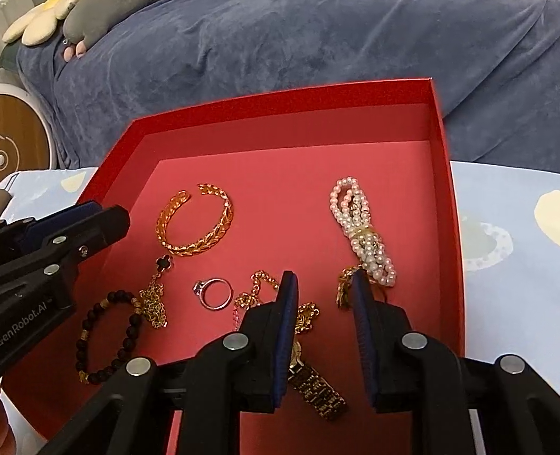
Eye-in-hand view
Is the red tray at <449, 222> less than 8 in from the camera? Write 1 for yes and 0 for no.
1
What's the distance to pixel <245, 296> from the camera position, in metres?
0.177 m.
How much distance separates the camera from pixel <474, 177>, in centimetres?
17.5 cm.
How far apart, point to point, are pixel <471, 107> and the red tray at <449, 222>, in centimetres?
50.6 cm.
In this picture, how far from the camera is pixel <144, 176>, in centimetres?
27.0 cm.
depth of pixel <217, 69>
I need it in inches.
25.0 in.
